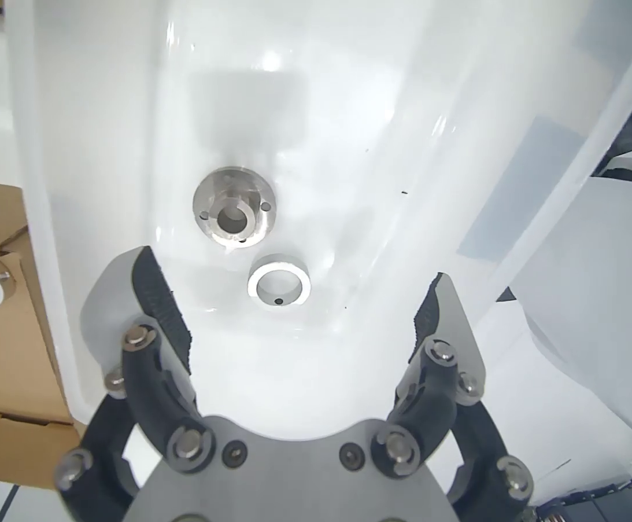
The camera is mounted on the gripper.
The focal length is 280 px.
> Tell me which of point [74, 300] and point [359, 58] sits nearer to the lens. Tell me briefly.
Point [359, 58], by the look of it.
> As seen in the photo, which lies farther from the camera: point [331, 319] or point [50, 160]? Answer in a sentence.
Point [331, 319] lies farther out.
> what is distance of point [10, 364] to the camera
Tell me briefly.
Depth: 23.4 centimeters.
